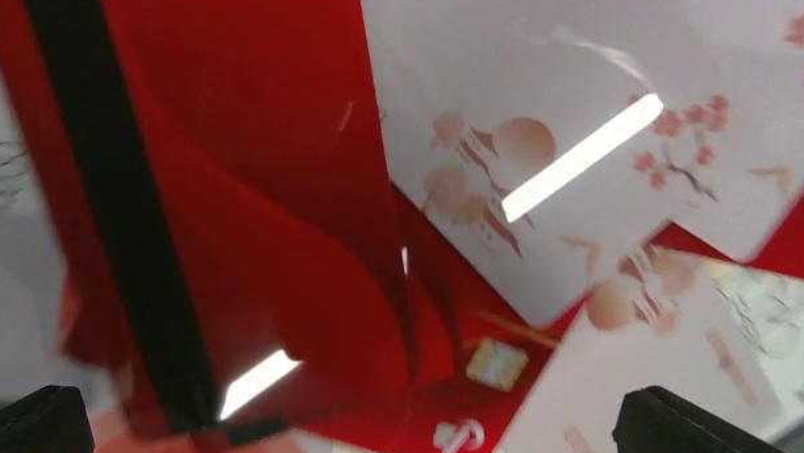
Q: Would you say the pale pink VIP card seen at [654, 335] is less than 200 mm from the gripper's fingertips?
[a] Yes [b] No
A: a
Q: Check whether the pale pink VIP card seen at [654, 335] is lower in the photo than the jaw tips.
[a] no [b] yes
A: a
